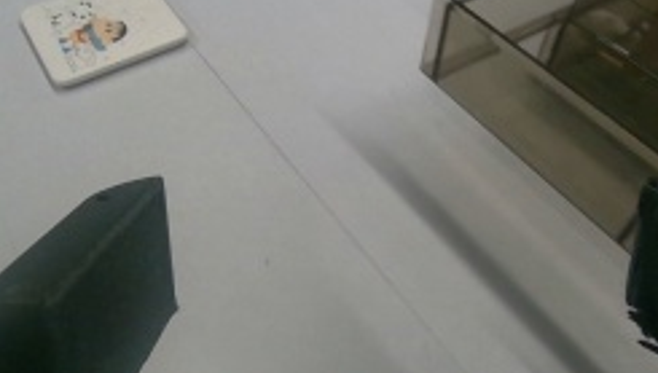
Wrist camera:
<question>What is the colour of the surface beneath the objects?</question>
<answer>The surface is a pale greyish white.</answer>
<question>What depth would a depth sensor at the camera report for the card @ column 103, row 25? Report lengths in meters. Round it.</question>
<answer>The depth is 0.25 m.</answer>
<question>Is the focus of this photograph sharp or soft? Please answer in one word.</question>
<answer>Soft</answer>
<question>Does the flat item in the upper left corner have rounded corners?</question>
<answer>Yes, the flat item in the upper left has rounded corners.</answer>
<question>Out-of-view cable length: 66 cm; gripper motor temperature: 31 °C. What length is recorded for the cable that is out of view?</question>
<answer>66 cm</answer>
